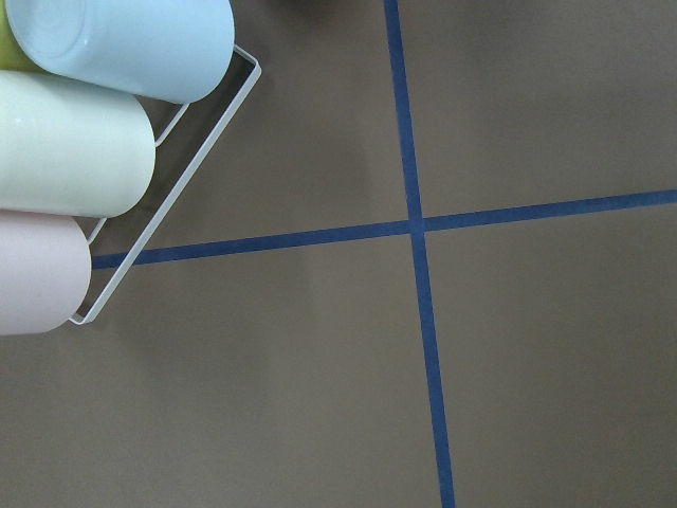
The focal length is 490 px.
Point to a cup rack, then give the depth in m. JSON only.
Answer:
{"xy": [200, 155], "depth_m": 0.349}

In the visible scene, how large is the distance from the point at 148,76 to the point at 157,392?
0.223 metres

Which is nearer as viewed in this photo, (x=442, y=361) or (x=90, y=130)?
(x=90, y=130)

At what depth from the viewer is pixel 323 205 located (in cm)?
35.6

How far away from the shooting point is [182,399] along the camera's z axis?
0.358 m

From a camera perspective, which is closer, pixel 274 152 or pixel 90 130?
pixel 90 130

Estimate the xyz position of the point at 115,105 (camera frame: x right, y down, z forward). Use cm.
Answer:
(-11.5, -7.8, 25.2)

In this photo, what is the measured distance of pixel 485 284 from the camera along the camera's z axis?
1.159 feet

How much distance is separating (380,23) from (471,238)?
16.8 centimetres

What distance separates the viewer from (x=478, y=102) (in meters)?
0.353

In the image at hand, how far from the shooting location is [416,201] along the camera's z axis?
0.354 meters

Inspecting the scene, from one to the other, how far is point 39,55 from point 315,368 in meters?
0.248

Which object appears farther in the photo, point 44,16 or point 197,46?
point 197,46

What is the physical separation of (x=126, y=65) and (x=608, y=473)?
40.0cm

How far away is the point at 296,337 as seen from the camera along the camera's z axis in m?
0.356

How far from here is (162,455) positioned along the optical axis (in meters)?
0.358

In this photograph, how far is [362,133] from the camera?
0.355 m

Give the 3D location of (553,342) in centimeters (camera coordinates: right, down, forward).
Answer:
(15.4, 6.1, 35.2)
